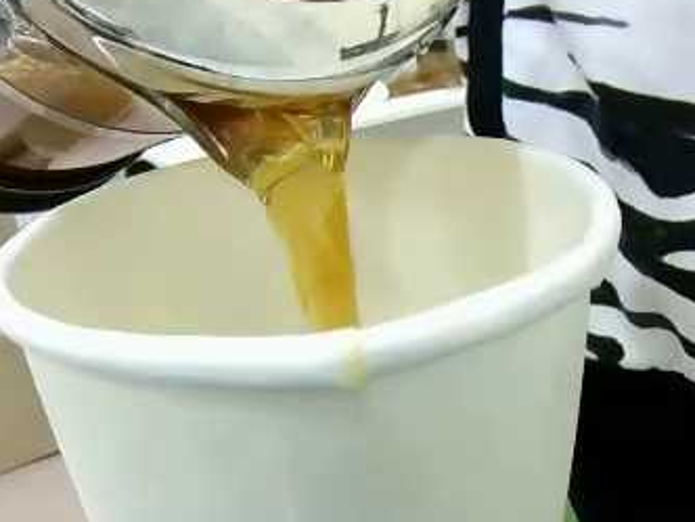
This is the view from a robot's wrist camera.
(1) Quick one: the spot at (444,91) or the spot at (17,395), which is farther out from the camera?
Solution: The spot at (444,91).
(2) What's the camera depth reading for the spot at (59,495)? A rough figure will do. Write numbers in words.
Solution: Four hundred two millimetres.
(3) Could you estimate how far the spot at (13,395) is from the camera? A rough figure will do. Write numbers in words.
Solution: Four hundred twenty-six millimetres.
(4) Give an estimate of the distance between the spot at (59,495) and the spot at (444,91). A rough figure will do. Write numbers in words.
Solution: One thousand five hundred seventy-five millimetres.
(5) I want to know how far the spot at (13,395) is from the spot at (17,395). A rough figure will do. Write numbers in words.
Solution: Three millimetres.
